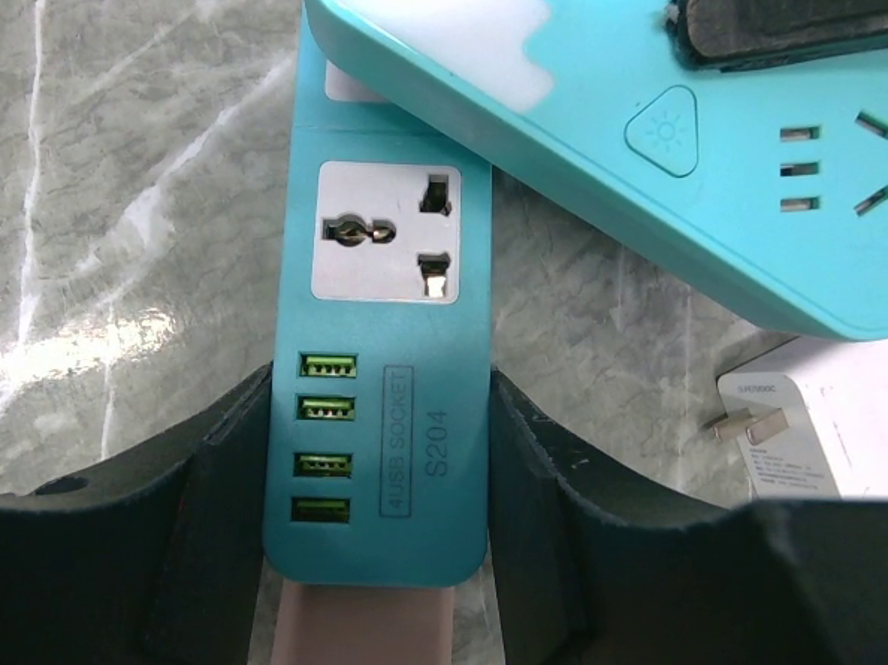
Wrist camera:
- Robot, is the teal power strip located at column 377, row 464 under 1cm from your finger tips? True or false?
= False
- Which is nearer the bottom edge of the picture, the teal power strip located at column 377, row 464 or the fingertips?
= The teal power strip located at column 377, row 464
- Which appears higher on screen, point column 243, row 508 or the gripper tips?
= The gripper tips
